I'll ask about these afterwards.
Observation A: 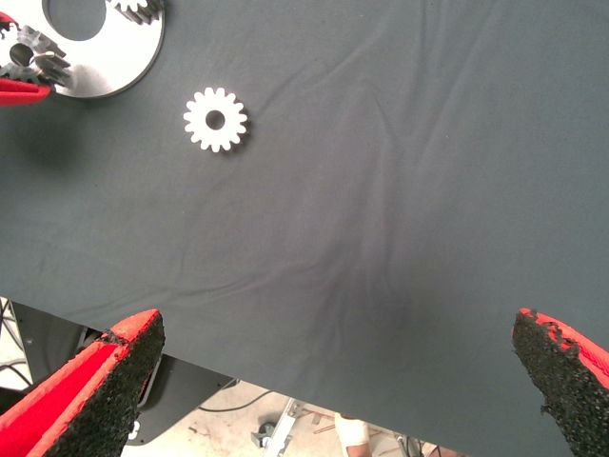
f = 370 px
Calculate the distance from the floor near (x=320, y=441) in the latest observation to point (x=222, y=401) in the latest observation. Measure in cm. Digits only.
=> 44.0
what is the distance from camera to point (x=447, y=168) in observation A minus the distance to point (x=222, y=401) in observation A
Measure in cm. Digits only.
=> -107.8
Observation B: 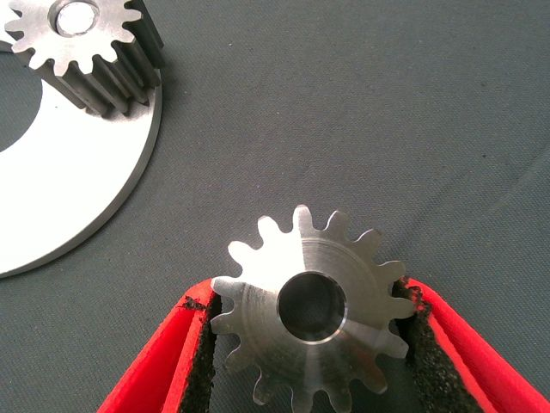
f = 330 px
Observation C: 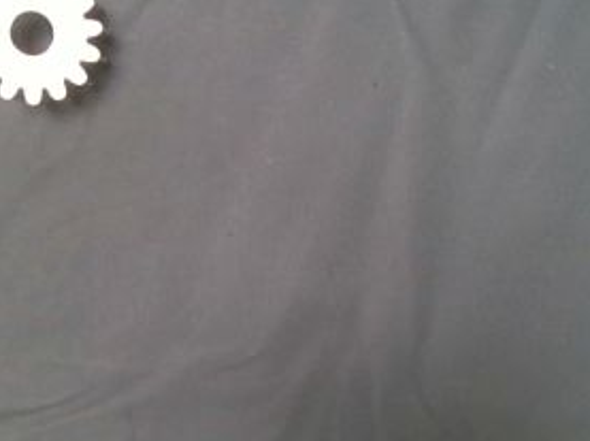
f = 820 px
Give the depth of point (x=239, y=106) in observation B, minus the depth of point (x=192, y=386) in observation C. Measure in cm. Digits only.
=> -22.4
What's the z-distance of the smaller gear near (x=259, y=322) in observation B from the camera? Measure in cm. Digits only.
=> 7.4
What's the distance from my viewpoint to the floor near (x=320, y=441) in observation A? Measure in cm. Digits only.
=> 149.6
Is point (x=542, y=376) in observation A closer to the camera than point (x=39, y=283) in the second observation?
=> Yes
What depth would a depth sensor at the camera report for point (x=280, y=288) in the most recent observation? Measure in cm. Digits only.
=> 35.8
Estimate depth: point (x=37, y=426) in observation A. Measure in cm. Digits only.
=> 6.2
